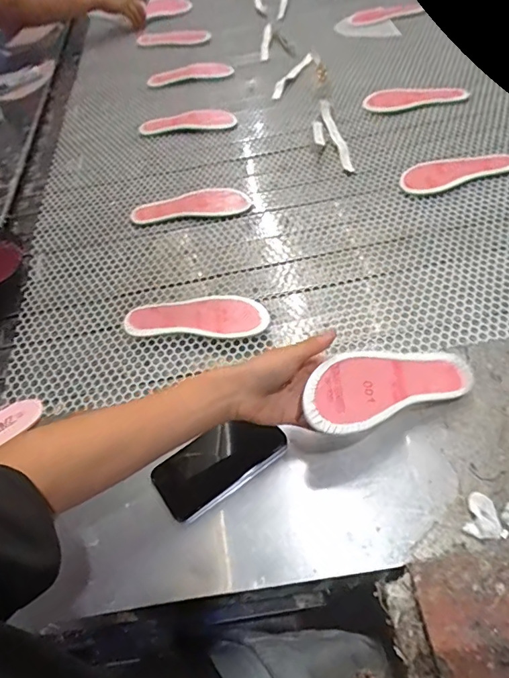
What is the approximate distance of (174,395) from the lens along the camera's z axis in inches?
18.29

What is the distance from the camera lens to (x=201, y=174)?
39.01 inches

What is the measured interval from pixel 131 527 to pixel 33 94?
3.807ft

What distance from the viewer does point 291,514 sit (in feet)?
1.715

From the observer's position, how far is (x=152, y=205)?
94.7 centimetres

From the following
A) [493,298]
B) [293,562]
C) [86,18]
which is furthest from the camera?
[86,18]

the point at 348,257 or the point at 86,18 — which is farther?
the point at 86,18

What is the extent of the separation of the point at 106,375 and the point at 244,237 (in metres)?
0.355

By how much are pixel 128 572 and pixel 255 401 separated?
232 mm

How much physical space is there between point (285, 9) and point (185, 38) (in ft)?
1.189

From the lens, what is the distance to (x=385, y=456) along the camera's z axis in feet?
1.816

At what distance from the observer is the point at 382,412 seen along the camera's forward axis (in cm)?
51.3

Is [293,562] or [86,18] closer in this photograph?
[293,562]

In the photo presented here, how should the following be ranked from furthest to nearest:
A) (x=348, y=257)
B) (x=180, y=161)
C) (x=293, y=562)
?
(x=180, y=161), (x=348, y=257), (x=293, y=562)

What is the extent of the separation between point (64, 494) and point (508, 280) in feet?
2.270

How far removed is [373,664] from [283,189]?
30.86 inches

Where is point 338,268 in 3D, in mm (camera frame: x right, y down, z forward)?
(145, -120, 798)

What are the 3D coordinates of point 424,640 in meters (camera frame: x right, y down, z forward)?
(0.157, 0.278, 0.429)

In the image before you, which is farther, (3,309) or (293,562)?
(3,309)

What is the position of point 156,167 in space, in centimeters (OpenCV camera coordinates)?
(-21.9, -38.2, 103.5)

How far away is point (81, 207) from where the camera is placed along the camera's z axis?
979mm

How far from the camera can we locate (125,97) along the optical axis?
1.244 meters

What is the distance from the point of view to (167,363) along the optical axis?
73.3 cm
